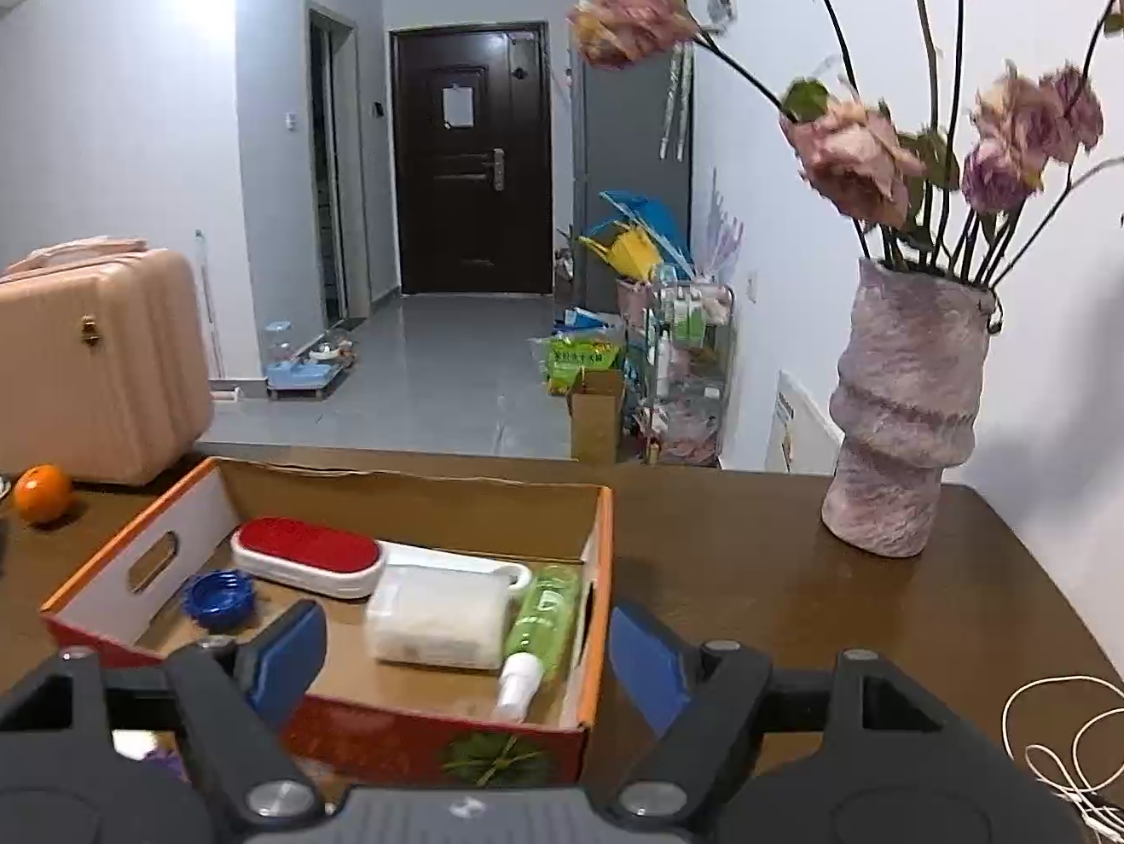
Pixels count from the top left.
[request] For a grab at the centre of this view, which way would the grab be too far relative to the blue cap located at 222,596, right or left?
[reply] Right.
[request] After releasing the green spray bottle located at 541,629, which way in the camera image should the wrist move to get to the blue cap located at 222,596, right or left?
[reply] Left.
